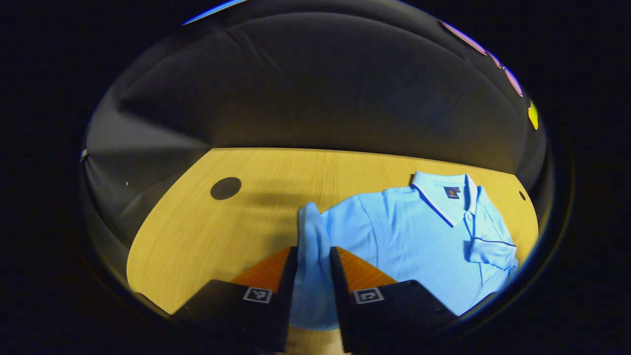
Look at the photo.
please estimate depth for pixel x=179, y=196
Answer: Looking through the camera, pixel x=179, y=196 is about 19.7 cm away.
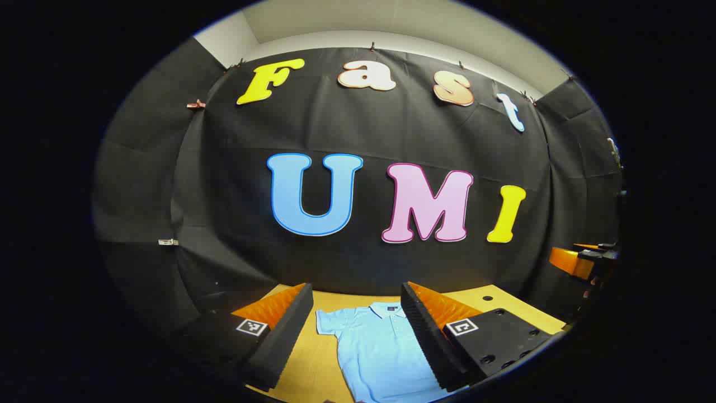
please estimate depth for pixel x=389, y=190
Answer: Looking through the camera, pixel x=389, y=190 is about 59.6 cm away.
